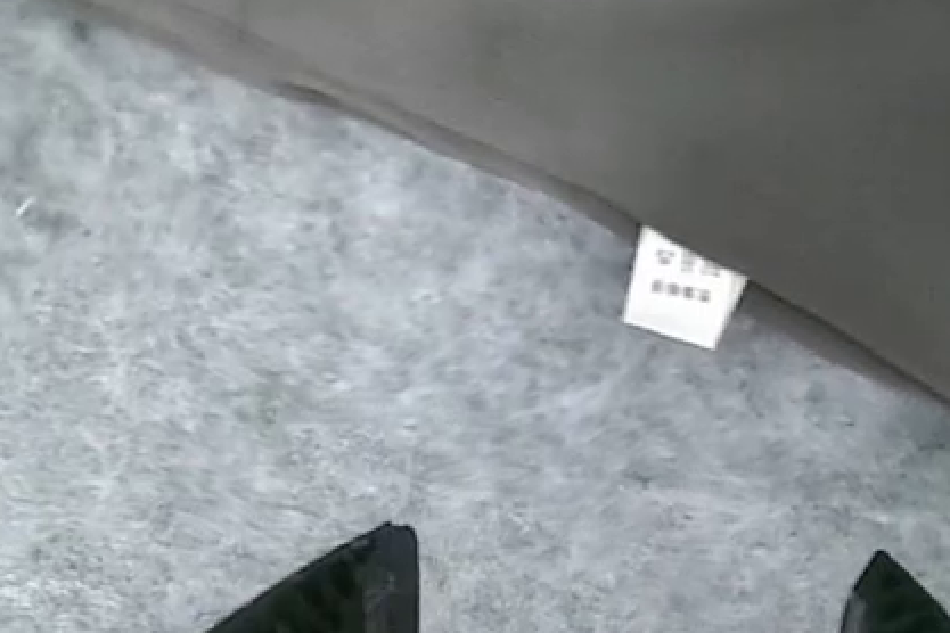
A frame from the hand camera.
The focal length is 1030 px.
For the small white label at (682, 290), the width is 1.6 cm.
